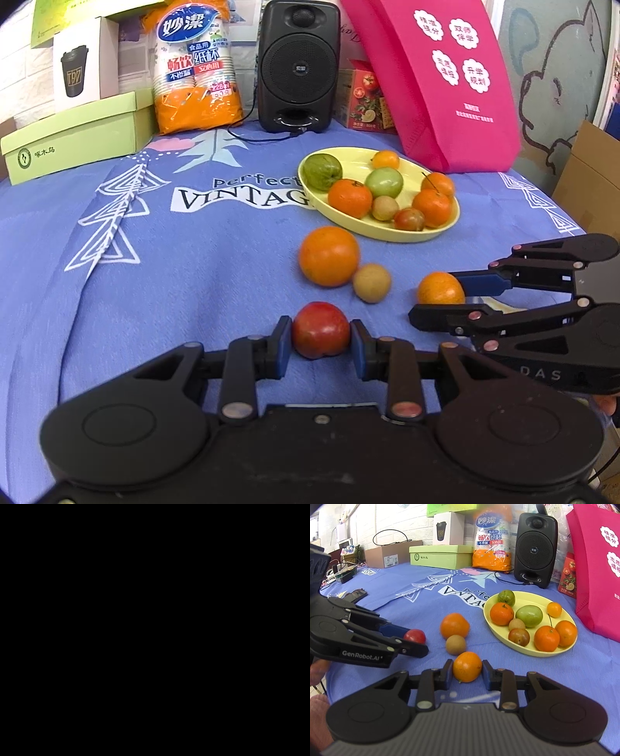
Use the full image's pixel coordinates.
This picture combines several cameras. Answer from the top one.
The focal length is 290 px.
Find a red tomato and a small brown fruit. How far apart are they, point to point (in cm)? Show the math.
Red tomato: at (320, 329), depth: about 13.5 cm
Small brown fruit: at (371, 282), depth: about 18.4 cm
Gap in the image plane: about 3.7 cm
Depth gap = 18.4 - 13.5 = 4.9 cm
Straight-line distance = sqrt(gap in the image plane^2 + depth gap^2) = sqrt(3.7^2 + 4.9^2) = 6.1 cm
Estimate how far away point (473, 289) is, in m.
0.179
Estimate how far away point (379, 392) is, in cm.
14.2
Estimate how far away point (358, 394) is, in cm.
14.0
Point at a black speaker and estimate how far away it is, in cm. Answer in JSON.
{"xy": [297, 66], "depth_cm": 36.9}
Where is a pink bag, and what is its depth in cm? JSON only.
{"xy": [445, 85], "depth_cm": 37.9}
